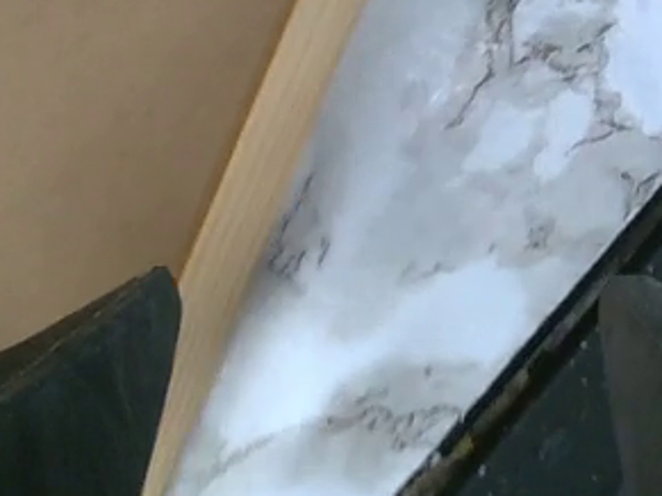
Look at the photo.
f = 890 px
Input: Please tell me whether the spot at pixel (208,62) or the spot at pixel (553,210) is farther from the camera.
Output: spot at pixel (553,210)
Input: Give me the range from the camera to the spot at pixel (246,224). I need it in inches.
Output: 9.0
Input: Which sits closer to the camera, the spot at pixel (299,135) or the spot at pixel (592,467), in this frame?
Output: spot at pixel (299,135)
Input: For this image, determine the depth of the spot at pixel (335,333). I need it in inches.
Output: 9.7
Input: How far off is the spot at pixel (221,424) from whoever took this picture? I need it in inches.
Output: 9.6
